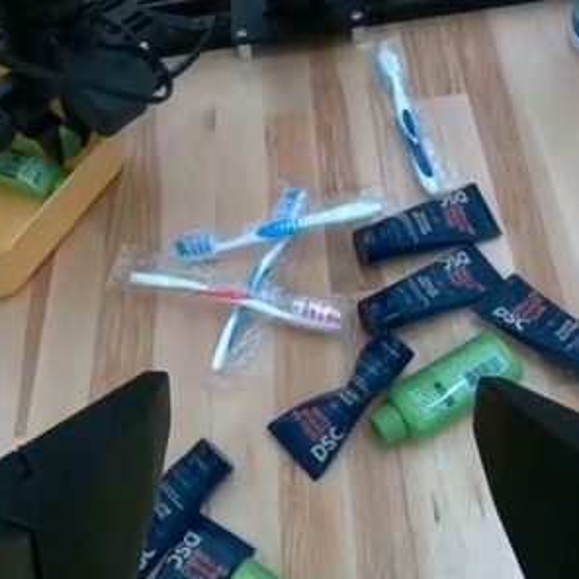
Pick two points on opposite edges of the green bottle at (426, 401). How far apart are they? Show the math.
Real size ≈ 9.7 cm
Endpoints: (376, 431), (510, 352)
Size in pixels = sqrt((510 - 376)^2 + (431 - 352)^2) = 156 px
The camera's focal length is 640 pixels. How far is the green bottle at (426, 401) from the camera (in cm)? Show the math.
Depth = focal length * real size / size in pixels = 640 * 9.7 / 156 = 39.8 cm
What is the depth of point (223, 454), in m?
0.402
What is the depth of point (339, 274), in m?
0.469
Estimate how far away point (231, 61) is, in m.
0.608
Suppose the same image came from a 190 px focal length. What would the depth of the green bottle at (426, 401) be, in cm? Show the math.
Depth = focal length * real size / size in pixels = 190 * 9.7 / 156 = 11.8 cm
